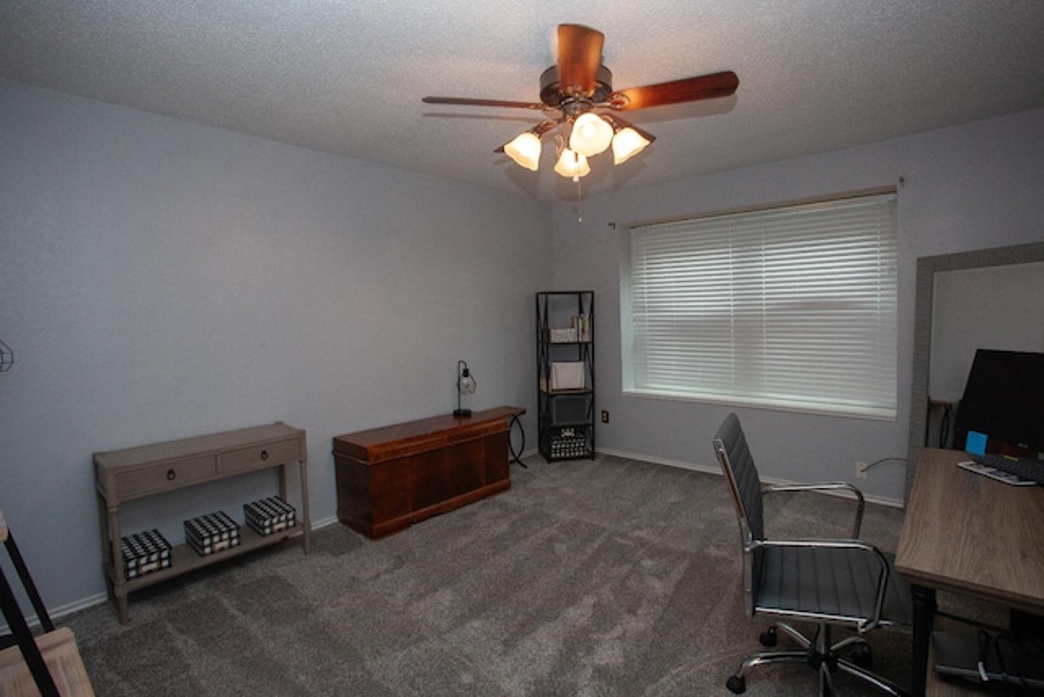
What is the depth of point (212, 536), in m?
2.633
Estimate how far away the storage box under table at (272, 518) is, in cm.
284.4
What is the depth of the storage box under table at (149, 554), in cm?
242.2
